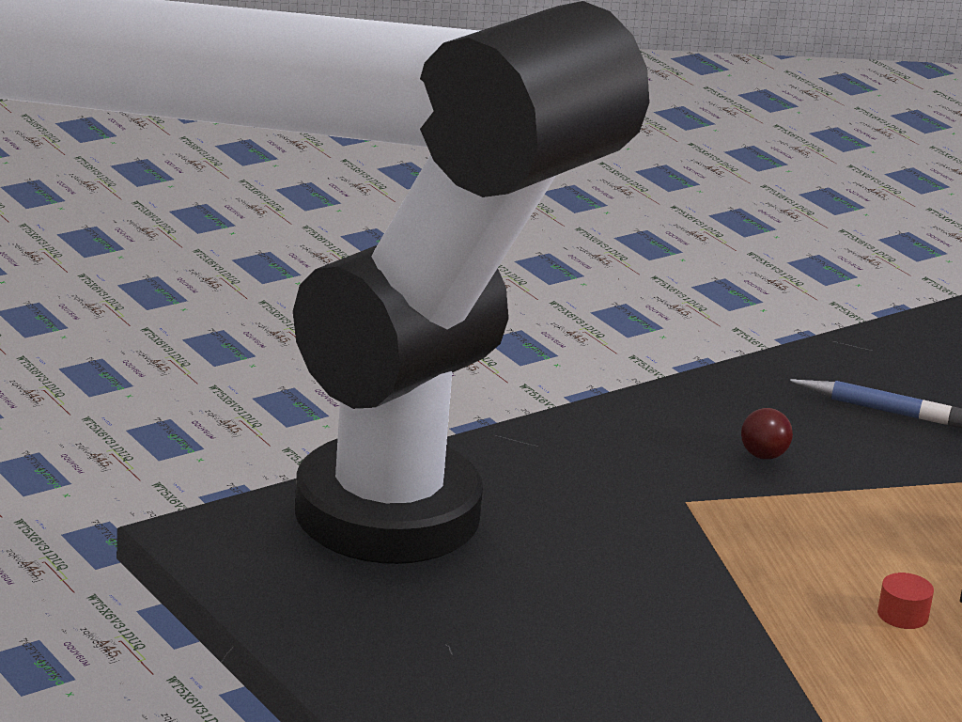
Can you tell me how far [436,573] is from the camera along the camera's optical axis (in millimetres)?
1828

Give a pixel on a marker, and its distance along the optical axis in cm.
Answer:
(886,401), 208.4 cm

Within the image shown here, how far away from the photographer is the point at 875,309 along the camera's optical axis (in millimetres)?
3743

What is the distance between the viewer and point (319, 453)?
6.213ft

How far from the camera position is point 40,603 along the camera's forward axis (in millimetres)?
2914

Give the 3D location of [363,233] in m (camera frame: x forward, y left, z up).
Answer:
(3.838, 0.173, 0.187)

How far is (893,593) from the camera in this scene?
1.80m

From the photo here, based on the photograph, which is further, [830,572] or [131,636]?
[131,636]

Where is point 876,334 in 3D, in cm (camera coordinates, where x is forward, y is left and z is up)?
(221.5, -33.5, 2.3)

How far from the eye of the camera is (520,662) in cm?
173.9

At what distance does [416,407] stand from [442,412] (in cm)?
2.9

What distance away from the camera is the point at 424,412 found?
181.3 centimetres

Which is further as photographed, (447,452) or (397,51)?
(447,452)

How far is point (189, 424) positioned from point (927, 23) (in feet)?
6.18

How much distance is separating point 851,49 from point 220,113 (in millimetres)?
3054

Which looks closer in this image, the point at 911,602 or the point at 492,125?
the point at 492,125

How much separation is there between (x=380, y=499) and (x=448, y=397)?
0.09 metres

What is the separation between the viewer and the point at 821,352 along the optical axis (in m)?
2.18
